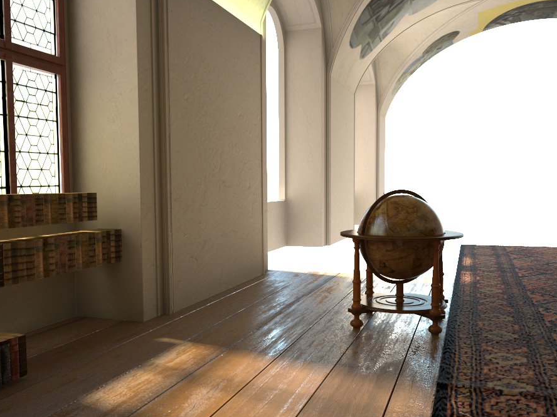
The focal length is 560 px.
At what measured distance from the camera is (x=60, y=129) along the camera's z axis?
6.10 meters

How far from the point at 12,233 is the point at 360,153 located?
16.8 m

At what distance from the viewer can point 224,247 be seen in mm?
7899

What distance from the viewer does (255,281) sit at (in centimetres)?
868

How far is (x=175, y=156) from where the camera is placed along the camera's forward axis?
6.58 meters

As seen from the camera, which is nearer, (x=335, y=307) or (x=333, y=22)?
(x=335, y=307)

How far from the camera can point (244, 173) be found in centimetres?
859

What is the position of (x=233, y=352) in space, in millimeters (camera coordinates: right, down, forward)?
(-407, 1295, 4938)

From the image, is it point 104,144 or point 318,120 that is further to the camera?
point 318,120

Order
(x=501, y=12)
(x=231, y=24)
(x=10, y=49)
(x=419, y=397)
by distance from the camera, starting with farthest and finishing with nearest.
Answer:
(x=501, y=12), (x=231, y=24), (x=10, y=49), (x=419, y=397)

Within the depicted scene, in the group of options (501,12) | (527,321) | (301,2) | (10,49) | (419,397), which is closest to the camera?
(419,397)

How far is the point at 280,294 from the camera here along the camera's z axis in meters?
7.61

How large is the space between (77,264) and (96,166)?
1.28 meters

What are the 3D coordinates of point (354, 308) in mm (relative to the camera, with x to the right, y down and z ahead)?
(787, 1035, 5746)

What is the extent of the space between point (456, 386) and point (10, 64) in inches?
193

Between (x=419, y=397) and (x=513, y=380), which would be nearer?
(x=419, y=397)

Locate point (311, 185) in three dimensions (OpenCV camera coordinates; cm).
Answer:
(80, -55, 1355)

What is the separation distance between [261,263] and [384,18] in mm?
8737

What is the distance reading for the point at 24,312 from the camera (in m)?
5.62

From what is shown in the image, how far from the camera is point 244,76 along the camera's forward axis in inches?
338

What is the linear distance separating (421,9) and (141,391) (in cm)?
1496

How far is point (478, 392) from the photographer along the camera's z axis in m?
3.91

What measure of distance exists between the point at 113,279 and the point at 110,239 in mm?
530
